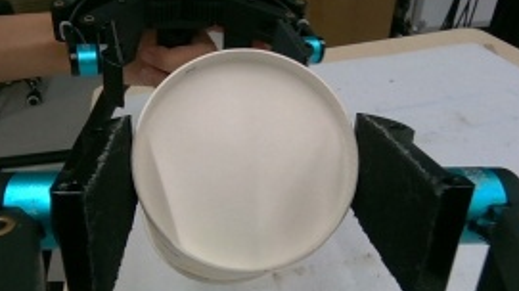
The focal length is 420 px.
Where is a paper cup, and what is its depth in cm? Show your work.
Position in the image: (246, 146)
Opposite edges: (214, 54), (275, 268)
Apparent size = sqrt((275 - 214)^2 + (268 - 54)^2) = 223 px
Physical size ≈ 5.3 cm
Depth = focal length * physical size / apparent size = 420 * 5.3 / 223 = 10.0 cm
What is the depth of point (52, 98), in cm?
215.6
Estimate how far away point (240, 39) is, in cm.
25.5
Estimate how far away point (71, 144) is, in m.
1.796
